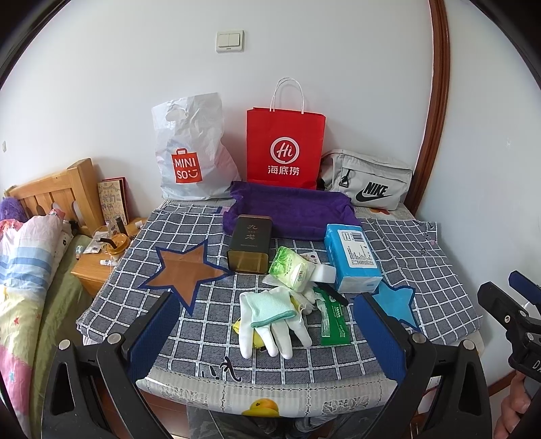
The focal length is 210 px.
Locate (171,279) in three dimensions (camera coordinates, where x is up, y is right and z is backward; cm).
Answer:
(-9.1, -19.5, -38.4)

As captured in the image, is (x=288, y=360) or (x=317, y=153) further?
(x=317, y=153)

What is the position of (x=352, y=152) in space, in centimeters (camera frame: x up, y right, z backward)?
(26.5, 27.4, -59.5)

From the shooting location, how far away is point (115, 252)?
48.7 centimetres

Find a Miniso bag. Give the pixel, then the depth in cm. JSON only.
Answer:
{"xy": [193, 152], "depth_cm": 49.1}

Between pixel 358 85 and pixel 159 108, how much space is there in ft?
2.12

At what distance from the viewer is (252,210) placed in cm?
59.0

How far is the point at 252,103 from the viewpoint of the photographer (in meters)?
0.59

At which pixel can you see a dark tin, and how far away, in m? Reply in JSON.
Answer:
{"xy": [252, 243], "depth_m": 0.394}

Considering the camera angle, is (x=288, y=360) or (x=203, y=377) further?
(x=288, y=360)

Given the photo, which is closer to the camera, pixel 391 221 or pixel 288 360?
pixel 288 360

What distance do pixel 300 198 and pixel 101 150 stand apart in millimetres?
867

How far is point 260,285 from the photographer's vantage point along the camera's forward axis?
0.39 metres

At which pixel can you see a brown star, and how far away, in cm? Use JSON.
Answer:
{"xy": [184, 270], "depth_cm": 40.3}

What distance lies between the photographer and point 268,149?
1.908ft

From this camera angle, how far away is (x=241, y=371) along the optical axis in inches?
10.12

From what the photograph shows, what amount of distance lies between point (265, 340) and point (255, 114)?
1.799 feet

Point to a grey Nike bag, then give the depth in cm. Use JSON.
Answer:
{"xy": [369, 184], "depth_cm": 61.3}

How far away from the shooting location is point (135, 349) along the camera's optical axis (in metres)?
0.06

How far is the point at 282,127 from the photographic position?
53.6 cm

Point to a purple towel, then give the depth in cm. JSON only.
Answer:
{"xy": [291, 213], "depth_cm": 59.0}

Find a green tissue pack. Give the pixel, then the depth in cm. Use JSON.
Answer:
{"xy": [291, 268], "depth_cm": 34.3}

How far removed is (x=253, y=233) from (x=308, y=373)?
0.922ft
